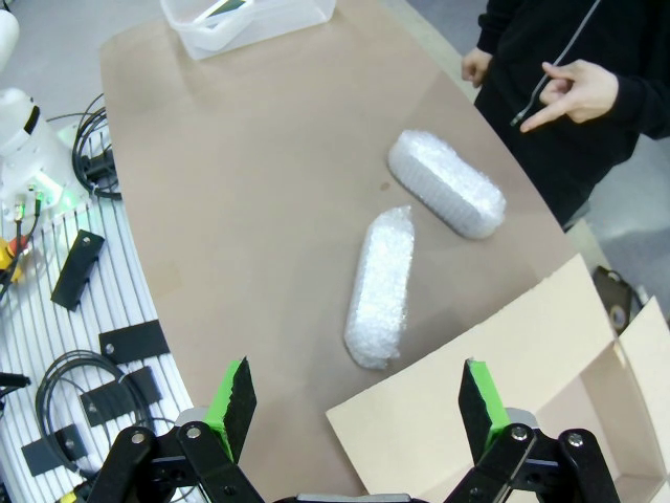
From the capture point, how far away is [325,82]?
1.962 feet

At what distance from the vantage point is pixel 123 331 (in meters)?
0.562

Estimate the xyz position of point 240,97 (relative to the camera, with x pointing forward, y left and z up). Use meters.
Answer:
(0.573, 0.156, 0.266)

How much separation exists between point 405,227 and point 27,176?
683 mm

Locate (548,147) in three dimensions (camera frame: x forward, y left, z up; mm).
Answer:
(613, -399, 210)

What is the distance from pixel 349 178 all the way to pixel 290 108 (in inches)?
6.30

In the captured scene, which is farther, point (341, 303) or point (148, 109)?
point (148, 109)

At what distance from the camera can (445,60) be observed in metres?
1.877

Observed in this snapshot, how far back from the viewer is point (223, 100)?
57.1 centimetres

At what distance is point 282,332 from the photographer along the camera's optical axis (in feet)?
1.493

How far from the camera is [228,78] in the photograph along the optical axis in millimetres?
588

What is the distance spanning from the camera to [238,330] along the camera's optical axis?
45.1 cm

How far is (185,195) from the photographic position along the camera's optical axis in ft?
1.666

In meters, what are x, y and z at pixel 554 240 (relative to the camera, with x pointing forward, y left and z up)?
(0.533, -0.348, 0.030)

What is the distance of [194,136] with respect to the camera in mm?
542

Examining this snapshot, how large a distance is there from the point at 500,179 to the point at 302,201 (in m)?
0.318

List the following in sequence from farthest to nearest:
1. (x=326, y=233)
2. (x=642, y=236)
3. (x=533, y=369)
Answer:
(x=642, y=236)
(x=326, y=233)
(x=533, y=369)

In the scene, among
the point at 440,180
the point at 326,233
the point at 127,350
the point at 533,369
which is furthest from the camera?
the point at 127,350

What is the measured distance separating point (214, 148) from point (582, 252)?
1776mm

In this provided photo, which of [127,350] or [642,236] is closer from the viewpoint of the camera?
[127,350]

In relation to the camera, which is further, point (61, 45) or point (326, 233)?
point (61, 45)

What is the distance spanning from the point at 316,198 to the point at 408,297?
0.602ft

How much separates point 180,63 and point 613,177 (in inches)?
90.91
